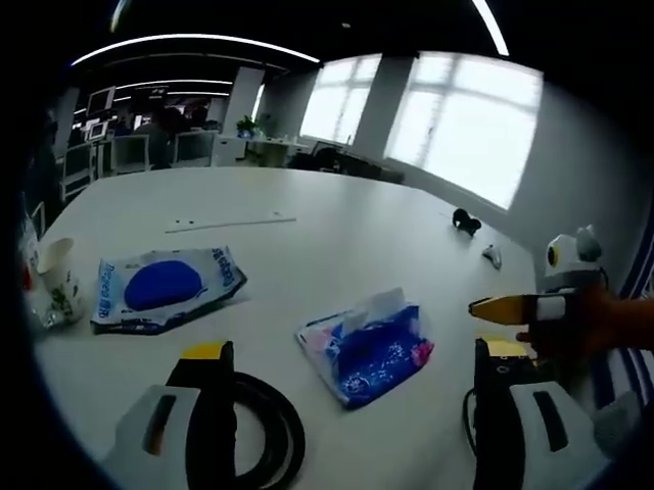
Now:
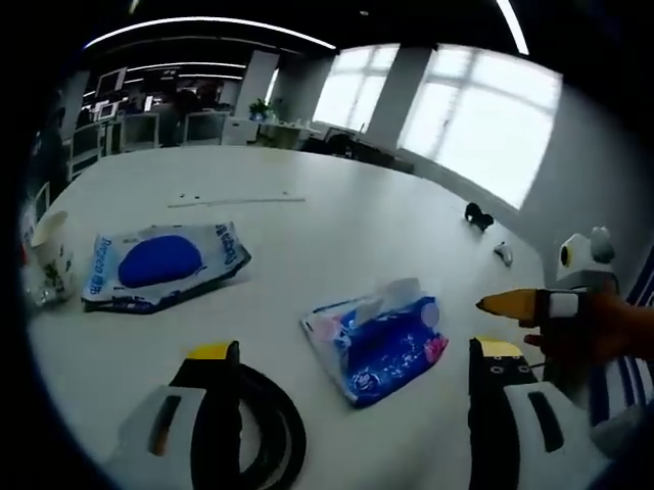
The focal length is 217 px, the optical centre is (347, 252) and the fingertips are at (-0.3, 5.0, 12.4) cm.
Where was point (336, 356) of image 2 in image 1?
[328, 364]
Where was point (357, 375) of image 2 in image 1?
[348, 380]
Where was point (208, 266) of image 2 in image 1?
[209, 289]
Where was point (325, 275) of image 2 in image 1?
[316, 291]
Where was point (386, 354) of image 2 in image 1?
[375, 360]
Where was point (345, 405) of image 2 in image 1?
[339, 407]
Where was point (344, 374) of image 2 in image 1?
[336, 379]
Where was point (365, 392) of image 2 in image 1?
[356, 394]
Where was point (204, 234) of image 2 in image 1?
[202, 258]
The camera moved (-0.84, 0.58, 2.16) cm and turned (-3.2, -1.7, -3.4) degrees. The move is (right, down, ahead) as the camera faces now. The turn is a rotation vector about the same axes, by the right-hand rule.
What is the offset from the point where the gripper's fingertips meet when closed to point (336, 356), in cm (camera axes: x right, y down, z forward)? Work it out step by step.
Match in image 1: (328, 364)
Lens distortion: small
With the camera's turn undone = (328, 364) rotated by (3.2, 1.7, 3.4) degrees = (329, 348)
Disparity in y = 348 - 356 = -8 px, too small to triangulate
Depth ≈ 15.4 cm
Right of the camera ≈ -0.8 cm
Down from the camera ≈ 8.1 cm
From the fingertips = (right, down, depth) - fingertips = (-0.8, 8.1, 15.4) - (-0.3, 5.0, 12.4) = (-0.5, 3.1, 3.0) cm
Between the fingers? no
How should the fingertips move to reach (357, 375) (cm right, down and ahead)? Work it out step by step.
Match in image 1: (348, 380)
Lens distortion: too large to triangulate
Depth ≈ 15.8 cm
Right of the camera ≈ 0.8 cm
Down from the camera ≈ 10.1 cm
From the fingertips = (right, down, depth) - fingertips = (0.8, 10.1, 15.8) - (-0.3, 5.0, 12.4) = (1.1, 5.1, 3.4) cm
Between the fingers? no
